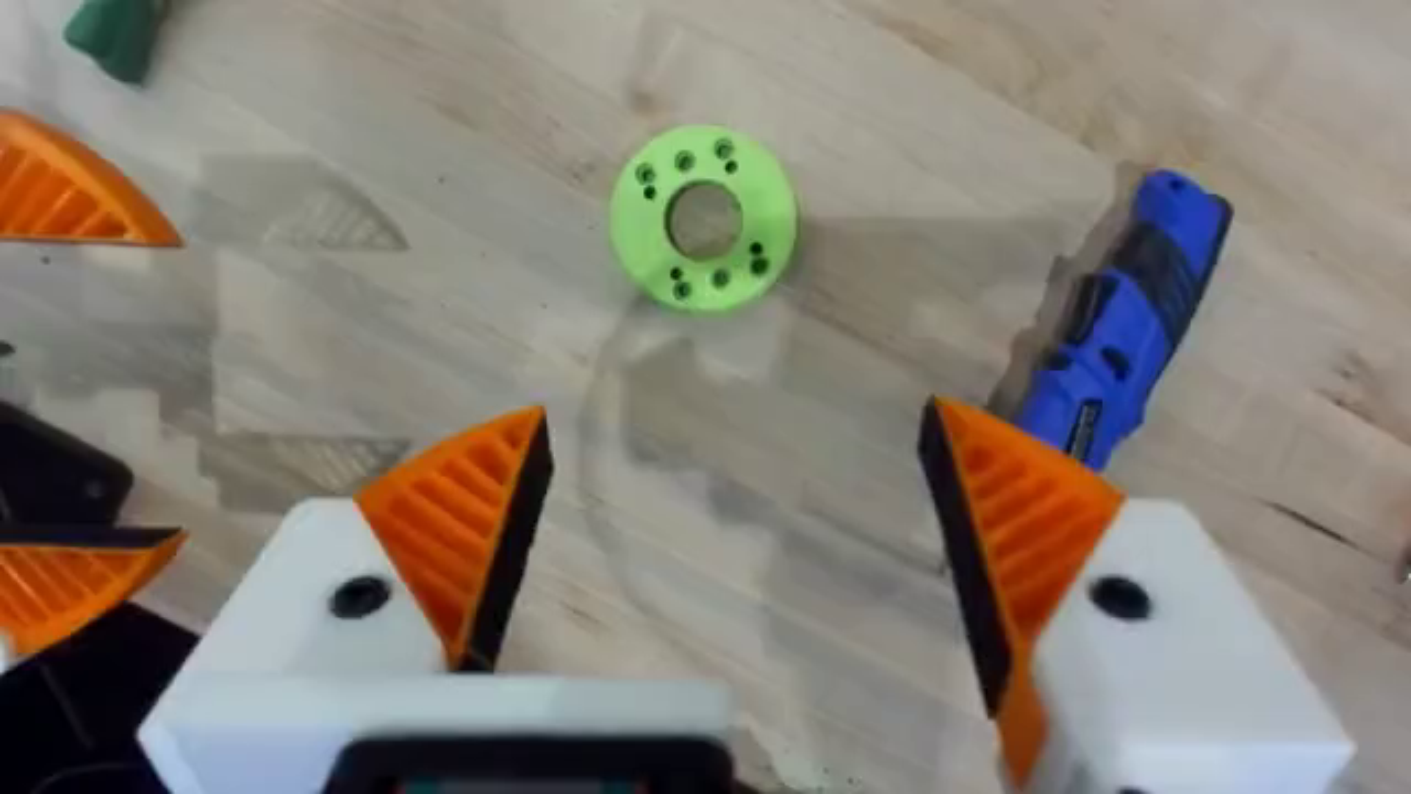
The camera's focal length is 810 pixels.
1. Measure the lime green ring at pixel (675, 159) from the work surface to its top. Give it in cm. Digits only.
2.1
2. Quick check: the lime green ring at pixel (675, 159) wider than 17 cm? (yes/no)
No.
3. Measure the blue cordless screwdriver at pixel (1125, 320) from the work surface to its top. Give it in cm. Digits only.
4.4
